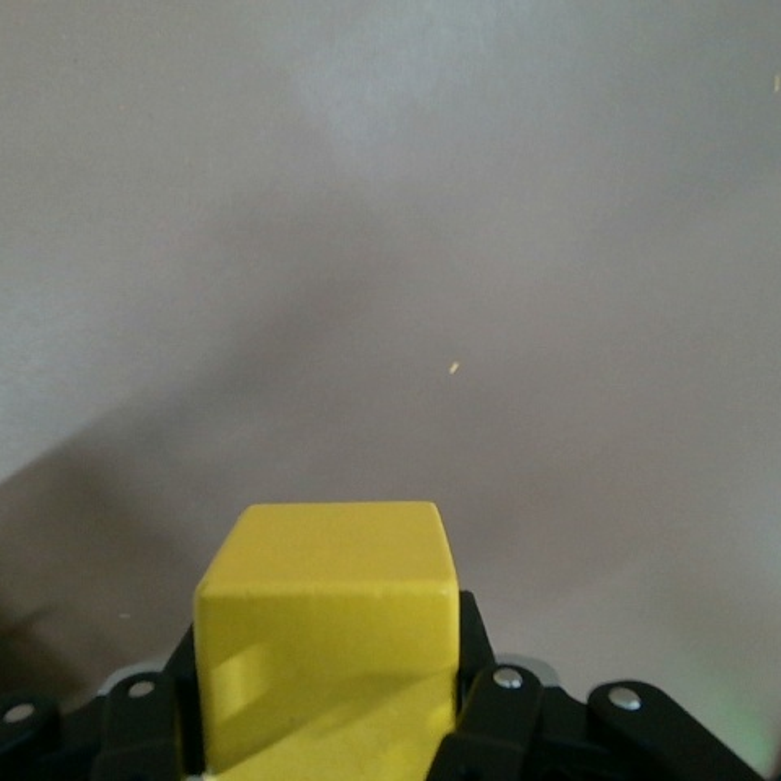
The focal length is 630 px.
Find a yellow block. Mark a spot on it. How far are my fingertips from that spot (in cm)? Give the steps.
Where the fingertips would meet: pixel (340, 622), depth ≈ 16.4 cm
Yellow block: pixel (324, 610), depth ≈ 11.1 cm
Forward = object depth - fingertip depth = 11.1 - 16.4 = -5.3 cm
Right of the fingertips ≈ 0.1 cm
Down from the fingertips ≈ -2.1 cm
Total distance = √(forward² + right² + down²) = √((-5.3)² + 0.1² + (-2.1)²) = 5.7 cm
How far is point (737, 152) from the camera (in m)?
0.36
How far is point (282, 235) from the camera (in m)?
0.37
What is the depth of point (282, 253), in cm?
37.7
